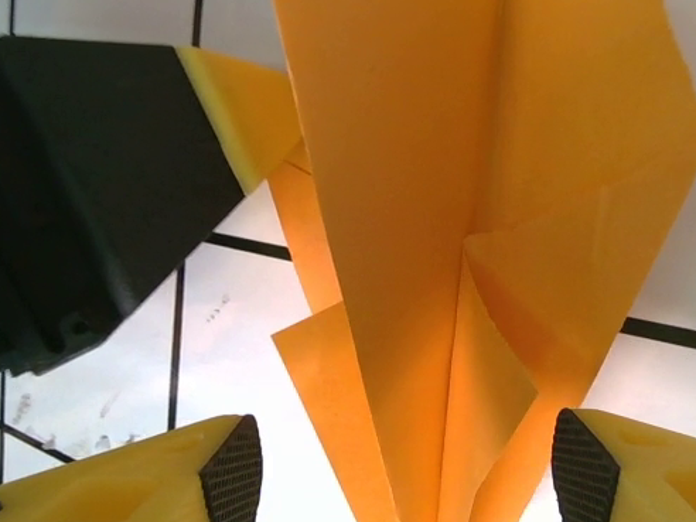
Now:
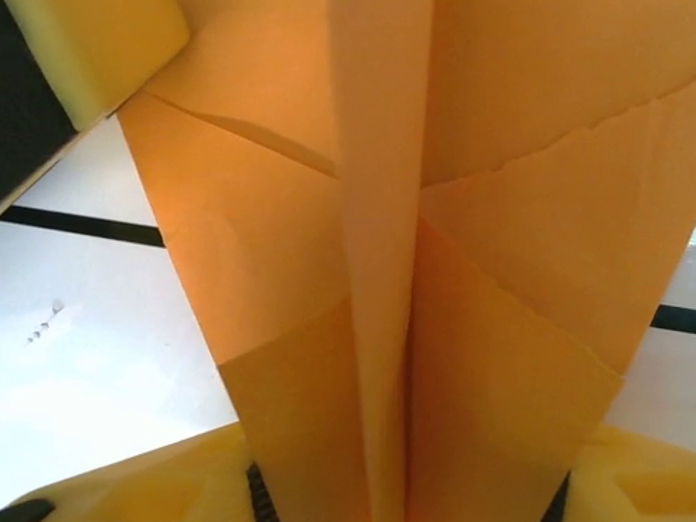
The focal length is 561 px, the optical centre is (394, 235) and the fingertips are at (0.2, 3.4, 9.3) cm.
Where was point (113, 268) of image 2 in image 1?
[261, 274]
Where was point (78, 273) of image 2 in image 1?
[240, 277]
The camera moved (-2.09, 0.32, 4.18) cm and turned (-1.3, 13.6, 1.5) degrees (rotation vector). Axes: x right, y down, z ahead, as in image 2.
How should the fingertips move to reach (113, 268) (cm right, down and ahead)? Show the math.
Match in image 1: (261, 274)
Lens distortion: small
With the camera's turn undone = (261, 274) rotated by (1.3, -13.6, -1.5) degrees = (110, 270)
Shift in x = 110 - 113 = -3 px, too small to triangulate
Depth ≈ 11.5 cm
Right of the camera = (x - centre x) × depth / focal length = (113 - 394) × 11.5 / 561 = -5.8 cm
Down from the camera = (y - centre y) × depth / focal length = (268 - 235) × 11.5 / 561 = 0.7 cm
From the fingertips = (right, down, depth) - fingertips = (-5.8, 0.7, 11.5) - (0.2, 3.4, 9.3) = (-6.0, -2.7, 2.2) cm
Is that point where the fingertips would close? no
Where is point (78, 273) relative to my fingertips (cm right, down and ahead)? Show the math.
Match in image 1: (240, 277)
Lens distortion: small
With the camera's turn undone = (240, 277) rotated by (1.3, -13.6, -1.5) degrees = (85, 274)
Shift in x = 85 - 78 = 7 px, too small to triangulate
Depth ≈ 11.7 cm
Right of the camera = (x - centre x) × depth / focal length = (78 - 394) × 11.7 / 561 = -6.6 cm
Down from the camera = (y - centre y) × depth / focal length = (273 - 235) × 11.7 / 561 = 0.8 cm
From the fingertips = (right, down, depth) - fingertips = (-6.6, 0.8, 11.7) - (0.2, 3.4, 9.3) = (-6.8, -2.6, 2.4) cm
Is that point where the fingertips would close? no
